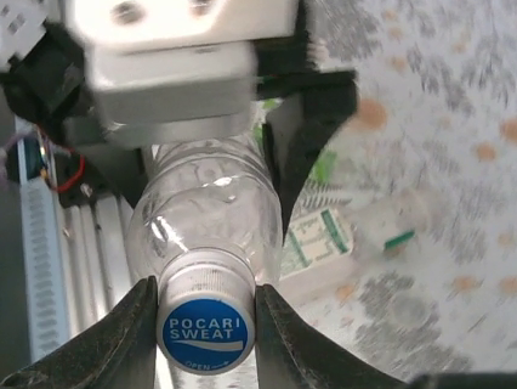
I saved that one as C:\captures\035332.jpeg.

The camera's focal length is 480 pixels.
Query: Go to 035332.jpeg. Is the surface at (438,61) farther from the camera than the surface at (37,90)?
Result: Yes.
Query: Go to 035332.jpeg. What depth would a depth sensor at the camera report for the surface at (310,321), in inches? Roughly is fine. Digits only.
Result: 16
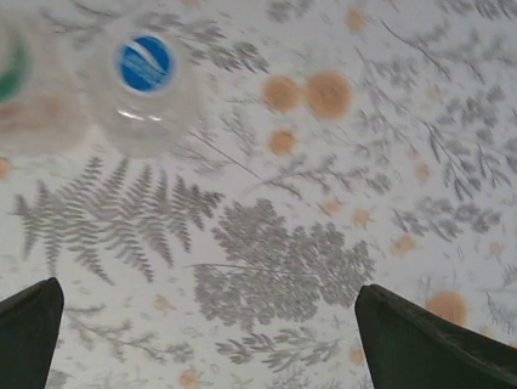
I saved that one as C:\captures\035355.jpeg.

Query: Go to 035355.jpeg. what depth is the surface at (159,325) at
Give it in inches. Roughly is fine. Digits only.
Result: 14
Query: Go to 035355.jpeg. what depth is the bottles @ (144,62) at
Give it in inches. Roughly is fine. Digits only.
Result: 8
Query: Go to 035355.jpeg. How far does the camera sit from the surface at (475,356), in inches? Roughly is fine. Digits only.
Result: 4
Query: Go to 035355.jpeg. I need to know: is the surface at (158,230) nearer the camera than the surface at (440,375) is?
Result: No.
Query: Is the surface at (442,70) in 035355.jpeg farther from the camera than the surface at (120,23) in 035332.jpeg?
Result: Yes.
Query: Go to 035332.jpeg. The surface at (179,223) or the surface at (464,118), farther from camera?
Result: surface at (464,118)
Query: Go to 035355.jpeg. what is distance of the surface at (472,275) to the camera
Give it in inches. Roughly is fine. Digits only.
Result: 17
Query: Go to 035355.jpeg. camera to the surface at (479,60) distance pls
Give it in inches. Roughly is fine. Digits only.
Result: 18
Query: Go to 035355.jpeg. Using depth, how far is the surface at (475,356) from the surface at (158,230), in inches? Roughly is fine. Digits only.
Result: 12
